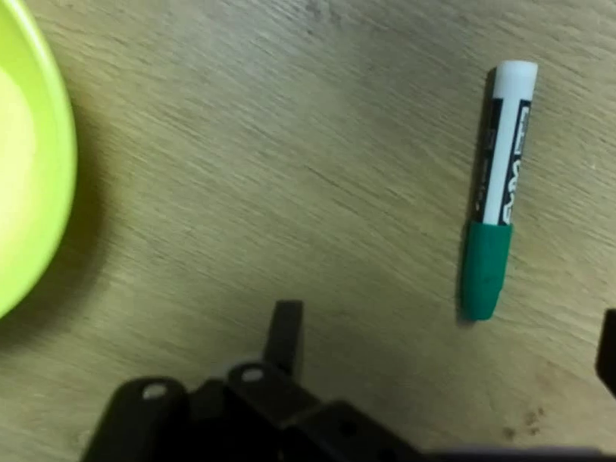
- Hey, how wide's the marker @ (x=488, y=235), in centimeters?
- 1.8 cm
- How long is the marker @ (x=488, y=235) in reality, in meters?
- 0.130 m
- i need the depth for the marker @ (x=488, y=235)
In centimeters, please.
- 27.9 cm
